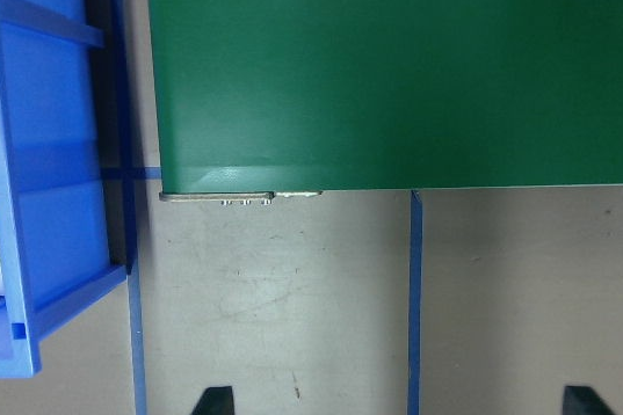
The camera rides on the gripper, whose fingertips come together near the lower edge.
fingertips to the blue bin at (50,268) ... 30.0 centimeters
